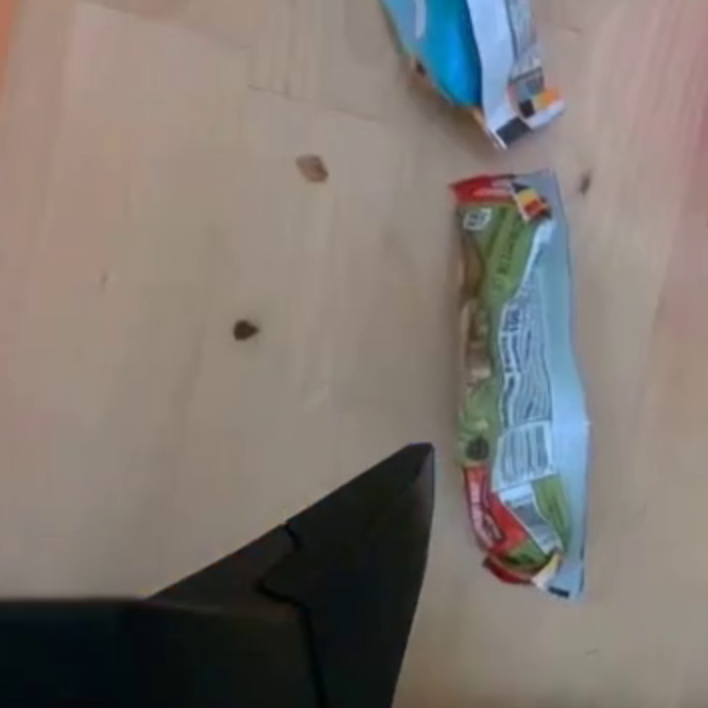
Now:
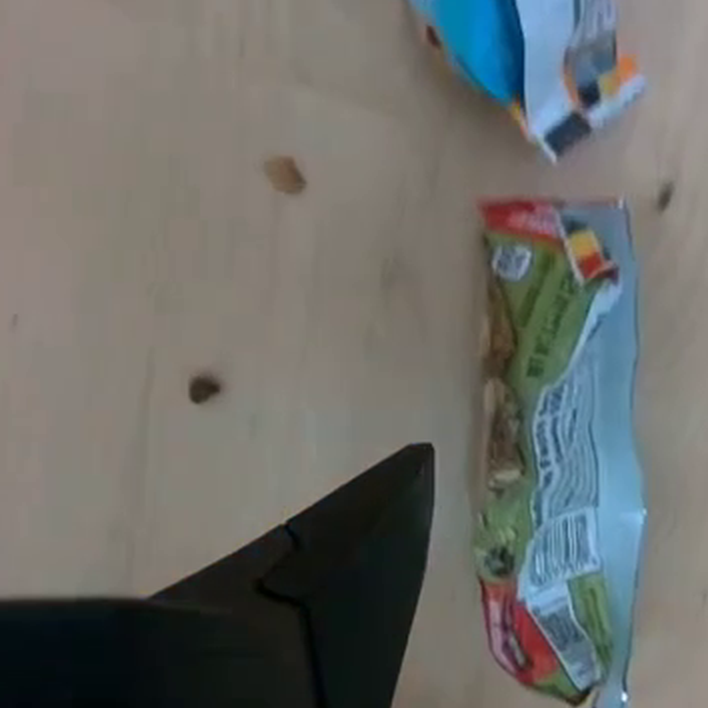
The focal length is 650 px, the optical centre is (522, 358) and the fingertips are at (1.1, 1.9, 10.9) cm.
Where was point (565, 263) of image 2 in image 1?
[515, 210]
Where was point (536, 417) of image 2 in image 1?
[500, 331]
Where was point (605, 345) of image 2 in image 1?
[546, 271]
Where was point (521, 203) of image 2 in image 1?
[482, 179]
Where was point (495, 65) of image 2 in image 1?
[462, 85]
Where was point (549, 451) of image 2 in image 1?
[511, 360]
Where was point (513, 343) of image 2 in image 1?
[481, 271]
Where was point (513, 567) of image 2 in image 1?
[487, 455]
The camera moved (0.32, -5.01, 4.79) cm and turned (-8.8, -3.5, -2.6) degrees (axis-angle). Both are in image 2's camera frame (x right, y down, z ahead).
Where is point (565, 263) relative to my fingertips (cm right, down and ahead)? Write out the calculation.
Same point in image 1: (515, 210)
Lens distortion: small
Corrected for the turn = (515, 210) rotated by (8.8, 3.5, 2.6) degrees = (565, 101)
Disparity in y = 101 - 263 = -162 px
Pixels from centre = 101 - 358 = -257 px
Depth = (focal length * move down - pixels from centre * move ahead) / disparity = (650 * (-5.01) - (-257) * 4.79) / (-162) = (-3256.5 - (-1231.03)) / (-162) = -2025.47 / (-162) = 12.5 cm
Right of the camera = (x - centre x) * depth / focal length = (565 - 522) * 12.5 / 650 = 0.8 cm
Down from the camera = (y - centre y) * depth / focal length = (263 - 358) * 12.5 / 650 = -1.8 cm
From the fingertips = (right, down, depth) - fingertips = (0.8, -1.8, 12.5) - (1.1, 1.9, 10.9) = (-0.3, -3.7, 1.6) cm
Would the fingertips close on that exact spot? no
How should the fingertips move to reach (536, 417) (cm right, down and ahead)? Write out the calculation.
Same point in image 1: (500, 331)
Lens distortion: small
Corrected for the turn = (500, 331) rotated by (8.8, 3.5, 2.6) degrees = (543, 229)
Disparity in y = 229 - 417 = -188 px
Pixels from centre = 229 - 358 = -129 px
Depth = (focal length * move down - pixels from centre * move ahead) / disparity = (650 * (-5.01) - (-129) * 4.79) / (-188) = (-3256.5 - (-617.91)) / (-188) = -2638.59 / (-188) = 14.0 cm
Right of the camera = (x - centre x) * depth / focal length = (536 - 522) * 14.0 / 650 = 0.3 cm
Down from the camera = (y - centre y) * depth / focal length = (417 - 358) * 14.0 / 650 = 1.3 cm
From the fingertips = (right, down, depth) - fingertips = (0.3, 1.3, 14.0) - (1.1, 1.9, 10.9) = (-0.8, -0.6, 3.1) cm
Would the fingertips close on that exact spot? no
